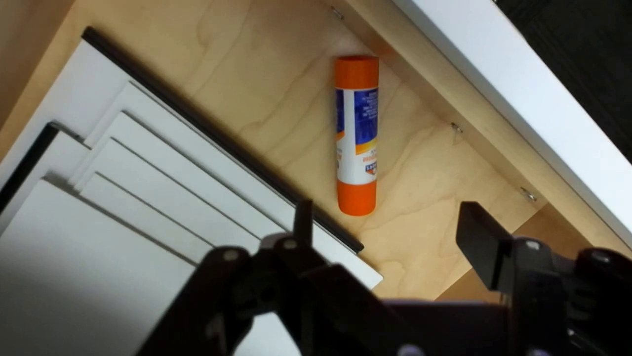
width of the glue stick @ (356, 135)?
0.026 meters
Looking at this picture, how long is the glue stick @ (356, 135)?
(1) 0.106 meters
(2) 0.050 meters
(1)
